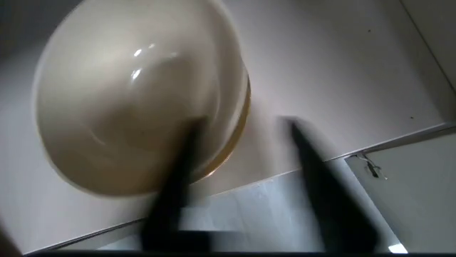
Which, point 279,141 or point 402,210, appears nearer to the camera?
point 279,141

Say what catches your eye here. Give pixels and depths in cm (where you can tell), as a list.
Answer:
- cream bowl (135,117): 17.0 cm
- shallow gold-rimmed plate (238,125)

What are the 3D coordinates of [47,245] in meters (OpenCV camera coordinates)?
(-0.192, 0.122, 0.244)

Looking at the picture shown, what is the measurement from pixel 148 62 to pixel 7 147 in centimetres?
23.2

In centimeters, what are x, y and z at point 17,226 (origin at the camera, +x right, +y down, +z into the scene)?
(-23.0, 10.6, 25.1)

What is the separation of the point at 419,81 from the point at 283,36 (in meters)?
0.116

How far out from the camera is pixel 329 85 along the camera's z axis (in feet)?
0.668

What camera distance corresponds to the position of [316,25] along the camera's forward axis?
21.8 cm

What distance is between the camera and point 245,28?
0.233 m

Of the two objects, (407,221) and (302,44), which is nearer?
(302,44)

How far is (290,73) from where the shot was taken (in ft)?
0.711

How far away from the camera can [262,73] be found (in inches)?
8.85

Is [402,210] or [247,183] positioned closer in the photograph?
[247,183]

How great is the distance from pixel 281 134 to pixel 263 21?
11.5 centimetres

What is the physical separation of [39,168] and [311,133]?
11.38 inches

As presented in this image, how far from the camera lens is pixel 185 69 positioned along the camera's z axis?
160 mm

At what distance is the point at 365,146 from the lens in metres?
0.185

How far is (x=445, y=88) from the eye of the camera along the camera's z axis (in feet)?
0.571
